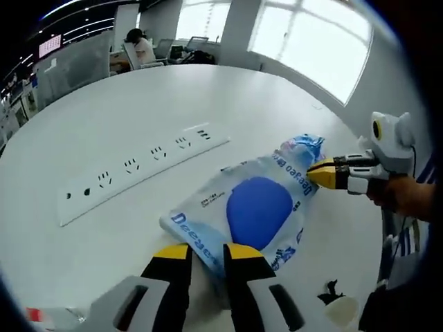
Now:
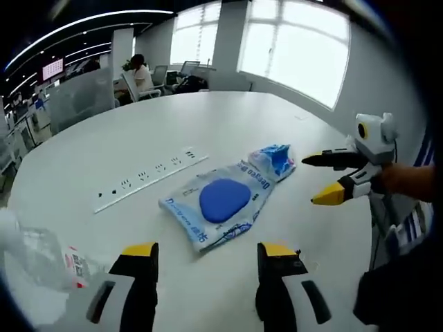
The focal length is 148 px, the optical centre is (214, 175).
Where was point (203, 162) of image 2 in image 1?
[222, 146]
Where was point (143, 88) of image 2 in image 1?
[144, 61]
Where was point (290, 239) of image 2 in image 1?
[327, 261]
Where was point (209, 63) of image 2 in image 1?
[218, 41]
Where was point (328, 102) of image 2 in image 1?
[341, 97]
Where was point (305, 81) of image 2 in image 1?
[319, 71]
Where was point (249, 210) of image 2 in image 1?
[291, 227]
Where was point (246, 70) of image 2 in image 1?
[257, 51]
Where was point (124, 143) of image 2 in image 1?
[112, 116]
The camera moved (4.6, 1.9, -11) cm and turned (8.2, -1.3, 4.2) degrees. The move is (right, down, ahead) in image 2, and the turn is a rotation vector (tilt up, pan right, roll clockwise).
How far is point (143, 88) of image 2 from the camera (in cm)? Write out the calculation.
Match in image 1: (144, 61)
Lens distortion: too large to triangulate
Estimated depth: about 169.6 cm
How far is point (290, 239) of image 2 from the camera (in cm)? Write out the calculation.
Match in image 1: (327, 261)
Lens distortion: too large to triangulate
Estimated depth: about 23.3 cm
